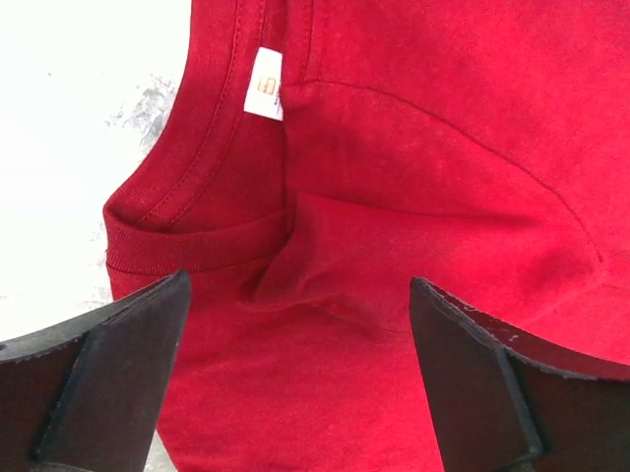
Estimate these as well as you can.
**Question:** Measure the straight-line distance from the spot at pixel (163, 269) to the spot at pixel (490, 171). Answer in millimeters. Roughly is fine.
**Answer:** 167 mm

**Question:** i need the depth for the spot at pixel (581, 362)
Answer in millimeters. Roughly is fine.
**Answer:** 72 mm

**Question:** What distance separates the spot at pixel (499, 149) from the spot at pixel (40, 324) (millimeters)? Roughly is fine.
**Answer:** 232 mm

**Question:** From where this photo was taken, how far away is the spot at pixel (163, 269) (millimeters)? Roughly is fine.
**Answer:** 170 mm

